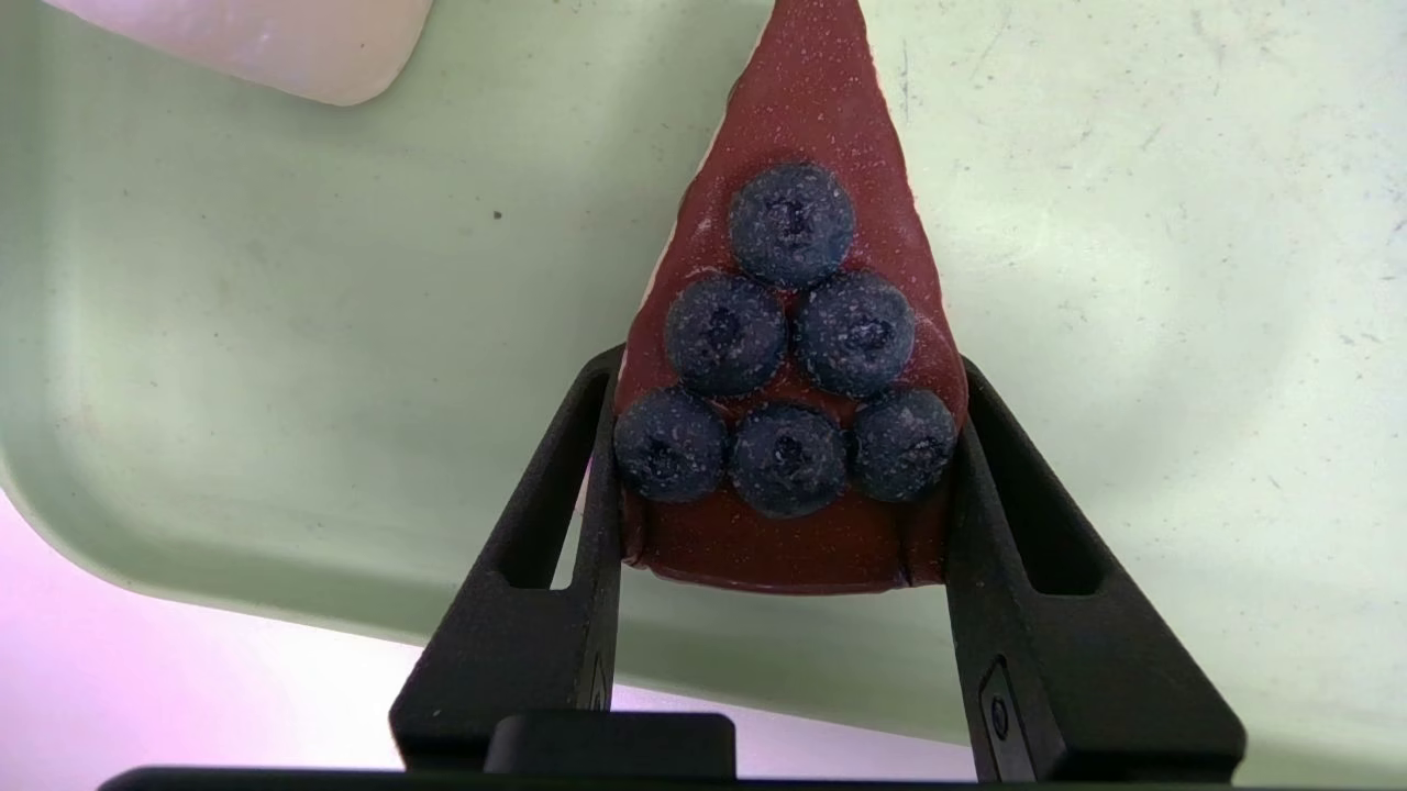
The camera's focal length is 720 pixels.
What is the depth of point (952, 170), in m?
0.13
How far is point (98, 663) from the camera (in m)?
0.17
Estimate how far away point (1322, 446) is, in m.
0.14
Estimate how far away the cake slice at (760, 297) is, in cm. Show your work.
True size ≈ 4.2 cm
Edge pixels: (645, 297), (940, 297)
Size in the image = 940 - 645 = 295 px
Distance = focal length × true size / size in the image = 720 × 4.2 / 295 = 10.3 cm
